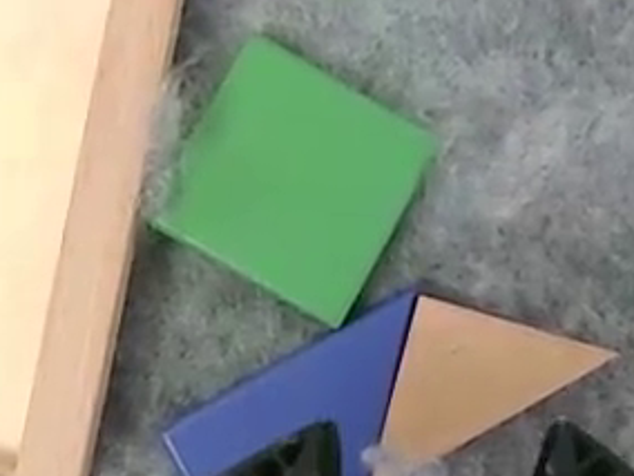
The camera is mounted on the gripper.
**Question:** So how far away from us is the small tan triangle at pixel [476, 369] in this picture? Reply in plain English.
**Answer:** The z-distance from the camera to the small tan triangle at pixel [476, 369] is 6.5 inches.

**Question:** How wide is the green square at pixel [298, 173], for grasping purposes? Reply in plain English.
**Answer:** The green square at pixel [298, 173] has a width of 1.4 inches.

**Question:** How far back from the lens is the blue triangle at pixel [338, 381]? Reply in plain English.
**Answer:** The depth of the blue triangle at pixel [338, 381] is 6.4 inches.

